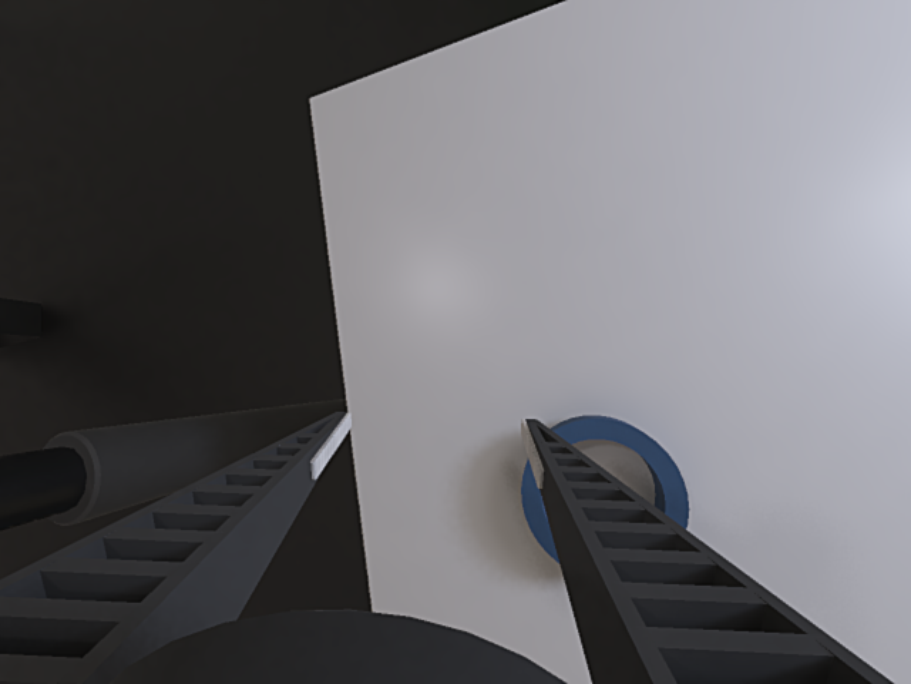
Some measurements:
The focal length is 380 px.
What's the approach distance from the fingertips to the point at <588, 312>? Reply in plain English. Looks like 13.6 cm.
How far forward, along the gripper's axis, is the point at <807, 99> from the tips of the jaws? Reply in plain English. About 14.8 cm along the axis.
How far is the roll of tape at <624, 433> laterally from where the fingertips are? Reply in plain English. It comes to 11.5 cm right.
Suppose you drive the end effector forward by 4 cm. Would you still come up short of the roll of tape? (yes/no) Yes.
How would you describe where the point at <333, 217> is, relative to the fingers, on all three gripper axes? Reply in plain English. The move is 10.7 cm left, 10.1 cm up and 20.9 cm forward.
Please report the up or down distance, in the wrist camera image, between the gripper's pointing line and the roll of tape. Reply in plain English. 4.5 cm down relative to the gripper axis.
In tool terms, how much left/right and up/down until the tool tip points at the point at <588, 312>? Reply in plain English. It needs 10.3 cm right and 2.6 cm up.
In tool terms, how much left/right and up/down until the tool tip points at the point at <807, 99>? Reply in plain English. 24.3 cm right and 17.1 cm up.
